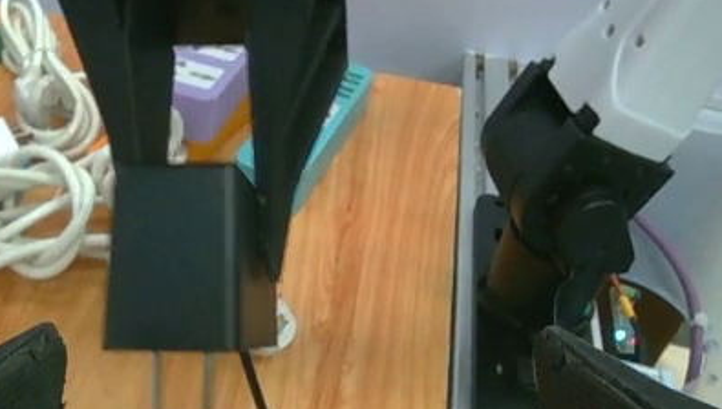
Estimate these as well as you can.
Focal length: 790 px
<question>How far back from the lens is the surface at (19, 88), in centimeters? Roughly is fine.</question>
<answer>Roughly 52 centimeters.</answer>
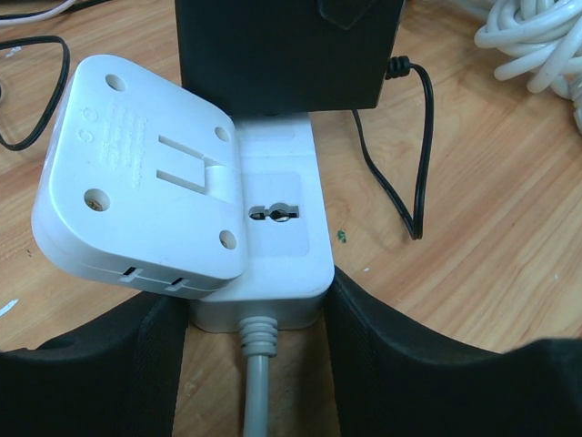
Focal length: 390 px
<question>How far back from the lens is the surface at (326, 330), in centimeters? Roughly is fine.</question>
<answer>Roughly 14 centimeters.</answer>
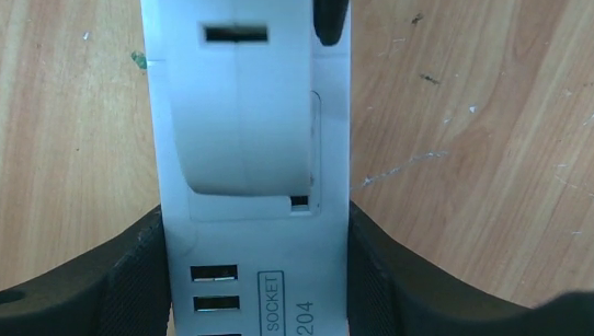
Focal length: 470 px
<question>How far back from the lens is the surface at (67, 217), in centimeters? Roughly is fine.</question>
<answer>Roughly 15 centimeters.</answer>
